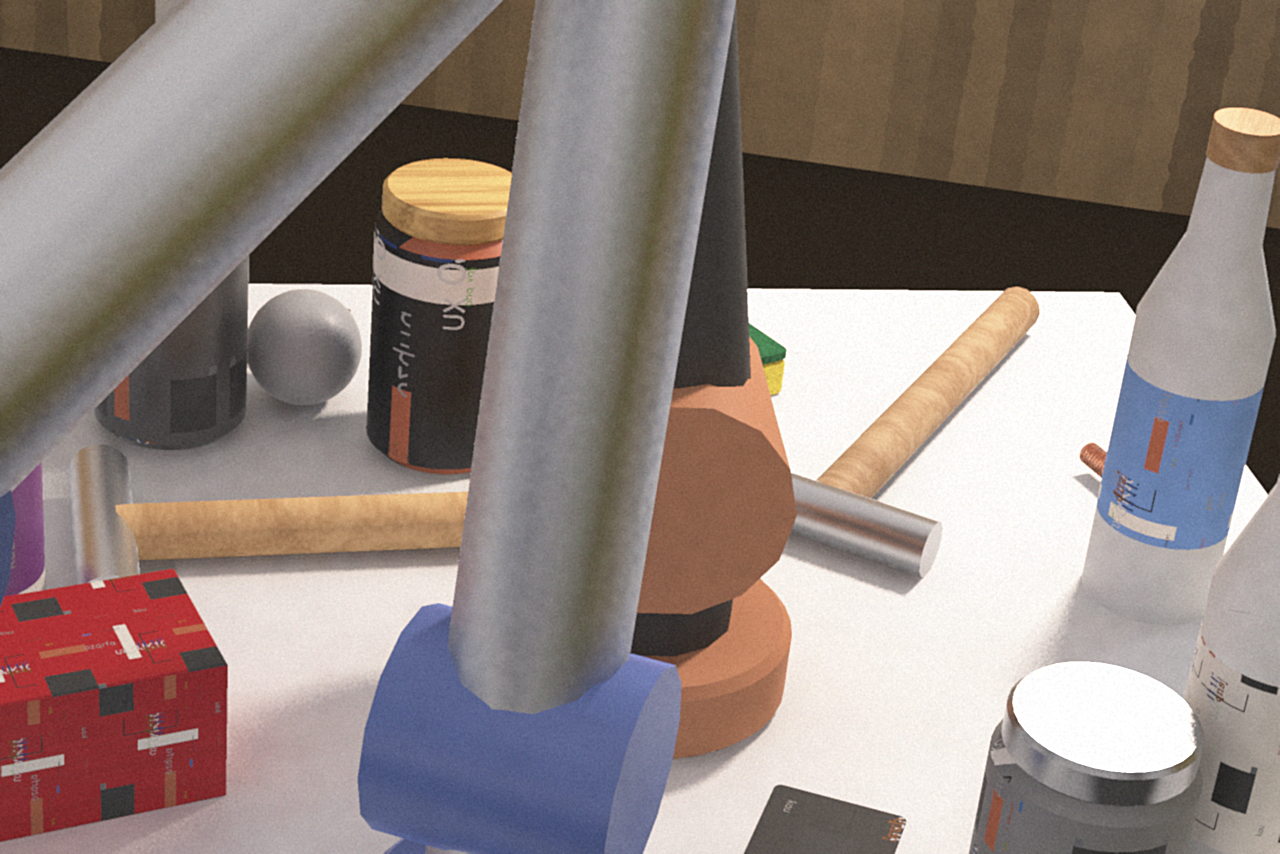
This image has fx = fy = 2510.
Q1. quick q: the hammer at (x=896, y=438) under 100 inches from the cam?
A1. yep

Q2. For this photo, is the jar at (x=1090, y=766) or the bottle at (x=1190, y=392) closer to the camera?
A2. jar

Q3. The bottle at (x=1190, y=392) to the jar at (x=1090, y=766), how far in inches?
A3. 10.5

